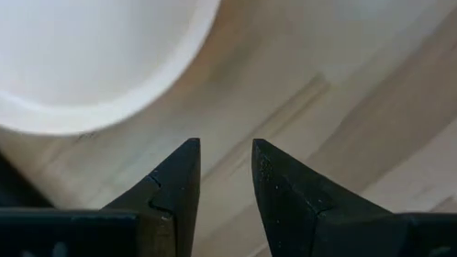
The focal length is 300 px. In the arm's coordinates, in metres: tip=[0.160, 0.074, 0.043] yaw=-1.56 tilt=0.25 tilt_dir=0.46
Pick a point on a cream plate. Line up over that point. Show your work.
Cream plate: at (64, 25)
Going straight down, the gripper lands at: (232, 121)
Error right in the image: about -0.094 m
Error up in the image: about 0.054 m
Image right, in the arm's axes = (cos(yaw), sin(yaw)) = (cos(-1.56), sin(-1.56)) = (0.011, -1.000)
Image up, in the arm's axes = (-sin(yaw), cos(yaw)) = (1.000, 0.011)
Move = error right * image right + error up * image up = -0.094 * (0.011, -1.000) + 0.054 * (1.000, 0.011) = (0.053, 0.095) m
Goal = tip + move = (0.160, 0.074) + (0.053, 0.095) = (0.213, 0.169) m
Length of the move = sqrt(0.053^2 + 0.095^2) = 0.109 m
Already lined up (within 0.02 m)? 0.109 >= 0.02, so no
